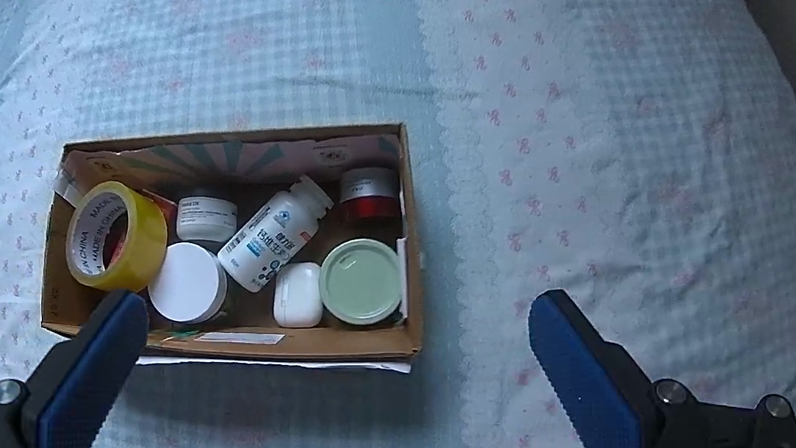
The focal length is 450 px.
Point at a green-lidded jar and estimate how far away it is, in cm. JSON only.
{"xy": [362, 279], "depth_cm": 33.8}
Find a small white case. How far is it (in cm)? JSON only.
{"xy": [296, 294], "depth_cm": 35.4}
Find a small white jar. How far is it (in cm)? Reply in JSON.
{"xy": [205, 215], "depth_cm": 36.4}
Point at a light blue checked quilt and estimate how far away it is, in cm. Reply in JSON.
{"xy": [555, 31], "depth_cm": 42.4}
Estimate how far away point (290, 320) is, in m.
0.344
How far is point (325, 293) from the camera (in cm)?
33.6
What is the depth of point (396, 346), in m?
0.276
